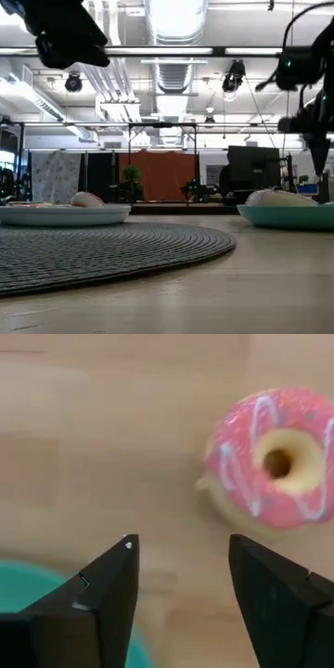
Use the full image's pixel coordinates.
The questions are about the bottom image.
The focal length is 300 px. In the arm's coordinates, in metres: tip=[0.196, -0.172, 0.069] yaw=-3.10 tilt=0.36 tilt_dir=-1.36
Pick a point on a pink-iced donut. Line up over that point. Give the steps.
Pink-iced donut: at (281, 459)
Spot straight below the gripper: (187, 527)
Gap right in the picture: about 0.053 m
Gap up in the picture: about 0.040 m
Picture right, in the arm's axes = (cos(yaw), sin(yaw)) = (cos(-3.10), sin(-3.10)) = (-0.999, -0.042)
Picture up, in the arm's axes = (-sin(yaw), cos(yaw)) = (0.042, -0.999)
Move = gap right * picture right + gap up * picture up = 0.053 * (-0.999, -0.042) + 0.040 * (0.042, -0.999) = (-0.051, -0.042) m
New position = tip + move = (0.196, -0.172) + (-0.051, -0.042) = (0.145, -0.214) m
Distance to move = sqrt((-0.051)^2 + (-0.042)^2) = 0.066 m
Lined up before the move (within 0.02 m)? 0.066 >= 0.02, so no
